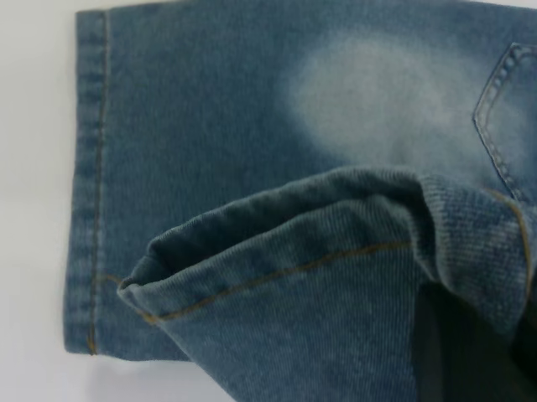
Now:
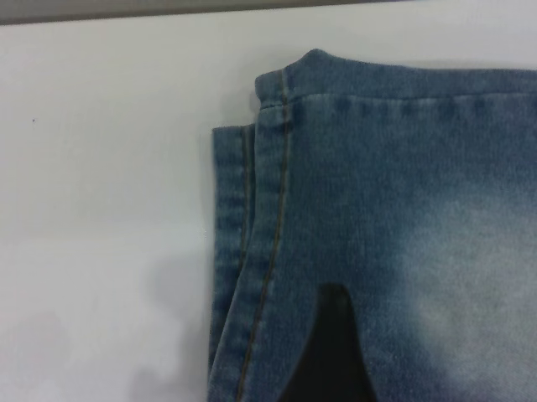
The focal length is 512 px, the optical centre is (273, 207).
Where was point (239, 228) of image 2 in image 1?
[98, 101]
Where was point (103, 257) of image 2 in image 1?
out of view
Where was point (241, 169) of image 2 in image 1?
[100, 48]
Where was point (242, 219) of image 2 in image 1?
[101, 93]
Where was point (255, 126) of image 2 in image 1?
[116, 9]
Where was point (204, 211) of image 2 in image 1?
[66, 87]
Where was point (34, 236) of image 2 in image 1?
out of view
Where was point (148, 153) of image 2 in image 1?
[13, 32]
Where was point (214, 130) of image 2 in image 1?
[78, 13]
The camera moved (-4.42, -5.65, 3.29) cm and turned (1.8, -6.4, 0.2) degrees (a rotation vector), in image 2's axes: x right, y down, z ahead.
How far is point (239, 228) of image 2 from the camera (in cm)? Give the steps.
Same point in image 1: (98, 101)
Lens distortion: small
Without the rotation = (98, 101) rotated by (-1.8, 6.4, -0.2) degrees = (160, 121)
Parallax in y = 121 − 228 = -107 px
Pixels from centre = 121 − 207 = -86 px
Depth = (focal length × move down − pixels from centre × move ahead) ÷ parallax = (512 × (-5.65) − (-86) × 3.29) ÷ (-107) = (-2892.8 − (-282.94)) ÷ (-107) = -2609.86 ÷ (-107) = 24.4 cm
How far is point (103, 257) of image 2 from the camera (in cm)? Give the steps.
Same point in image 1: out of view, so can't triangulate
Depth by eye ≈ 24.2 cm
